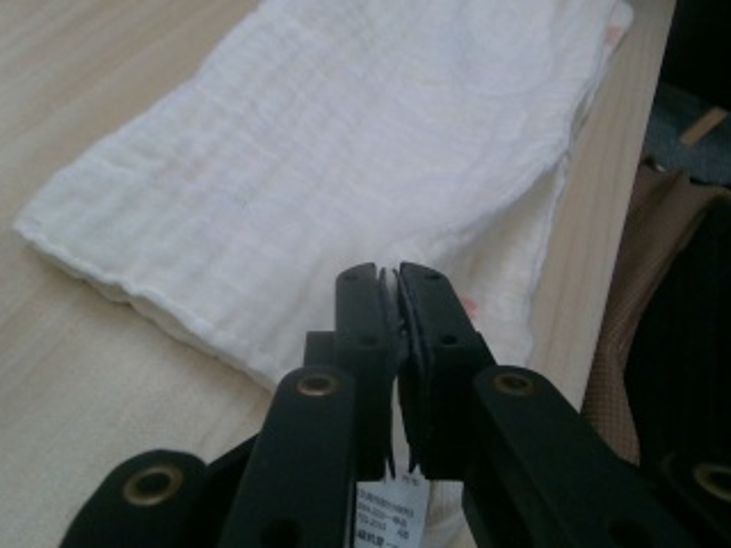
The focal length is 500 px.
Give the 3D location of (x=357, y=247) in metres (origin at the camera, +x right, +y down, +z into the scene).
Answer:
(-0.003, -0.008, 0.156)

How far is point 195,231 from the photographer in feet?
0.479

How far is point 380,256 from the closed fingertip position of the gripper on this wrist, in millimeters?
39

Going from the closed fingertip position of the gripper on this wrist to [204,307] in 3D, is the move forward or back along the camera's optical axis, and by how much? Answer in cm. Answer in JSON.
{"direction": "forward", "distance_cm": 2.2}

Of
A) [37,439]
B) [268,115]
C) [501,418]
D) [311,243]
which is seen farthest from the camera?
[268,115]

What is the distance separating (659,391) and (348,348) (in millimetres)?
212

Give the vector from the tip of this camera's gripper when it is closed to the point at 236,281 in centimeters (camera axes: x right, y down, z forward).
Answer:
(-4.2, -0.4, 2.8)

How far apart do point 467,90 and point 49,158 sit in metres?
0.160

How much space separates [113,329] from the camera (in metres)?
0.126

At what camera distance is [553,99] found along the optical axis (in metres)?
0.217

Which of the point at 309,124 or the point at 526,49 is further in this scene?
the point at 526,49

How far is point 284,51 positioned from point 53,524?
0.568ft

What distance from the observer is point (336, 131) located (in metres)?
0.181

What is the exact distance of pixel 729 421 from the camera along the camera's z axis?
8.57 inches

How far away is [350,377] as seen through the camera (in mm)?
72

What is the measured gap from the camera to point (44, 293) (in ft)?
0.414

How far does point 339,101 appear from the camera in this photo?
189mm

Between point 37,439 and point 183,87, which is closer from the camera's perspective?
point 37,439

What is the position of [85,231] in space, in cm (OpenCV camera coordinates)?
(-8.0, -1.2, 13.7)

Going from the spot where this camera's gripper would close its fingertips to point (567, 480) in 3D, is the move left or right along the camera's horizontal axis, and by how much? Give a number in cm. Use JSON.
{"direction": "right", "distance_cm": 1.7}

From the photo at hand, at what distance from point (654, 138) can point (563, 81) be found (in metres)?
1.377

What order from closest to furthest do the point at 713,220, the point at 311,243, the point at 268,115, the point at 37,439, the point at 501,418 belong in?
1. the point at 501,418
2. the point at 37,439
3. the point at 311,243
4. the point at 268,115
5. the point at 713,220

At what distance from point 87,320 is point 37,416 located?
0.085 ft

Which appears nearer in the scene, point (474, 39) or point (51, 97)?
point (51, 97)

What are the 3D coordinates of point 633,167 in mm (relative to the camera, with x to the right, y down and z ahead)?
(111, -44, 211)

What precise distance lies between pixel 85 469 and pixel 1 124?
4.45 inches

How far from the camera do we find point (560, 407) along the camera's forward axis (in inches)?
2.65
